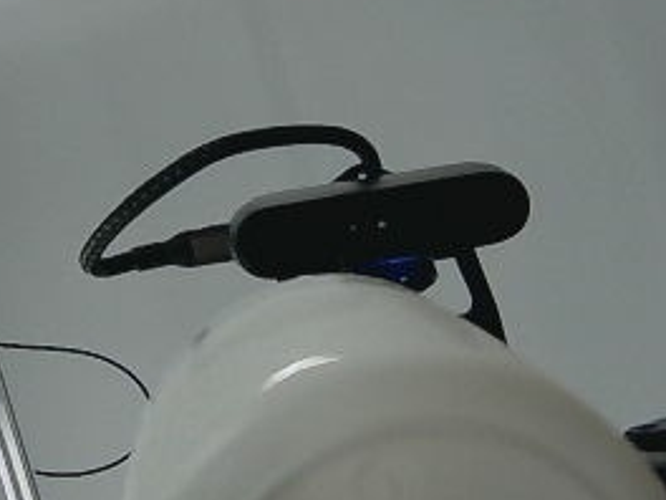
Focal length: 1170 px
Which is nearest the camera out of the spot at (407, 41) and the spot at (465, 231)? Use a full sentence. Between the spot at (407, 41) and the spot at (465, 231), the one that comes first in depth is the spot at (465, 231).
what depth is the spot at (132, 476) at
Use a full sentence. From the lens, the spot at (132, 476) is about 161 millimeters away.
Give me the direct distance from the spot at (462, 11) to the spot at (319, 258). Use a full sentence. The spot at (319, 258) lies at a distance from the spot at (462, 11) of about 1806 millimeters.
